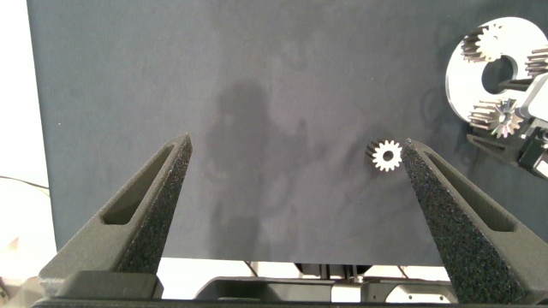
Input: What depth does the camera see point (370, 33) at? In inches, please.
Output: 13.9 inches from the camera.
Input: What is the Euclidean distance between the smaller gear at (386, 155) and point (371, 77)? In inches, please.
Output: roughly 4.1 inches
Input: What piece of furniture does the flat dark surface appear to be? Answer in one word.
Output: Table
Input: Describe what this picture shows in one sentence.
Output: A view from above, framed by two dark gripper fingers, shows a loose pale gear on a dark grey surface, with more gears on a white round plate at the right.
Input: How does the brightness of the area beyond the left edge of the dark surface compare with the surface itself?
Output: The area beyond the left edge is very bright and washed out, while the surface is much darker.
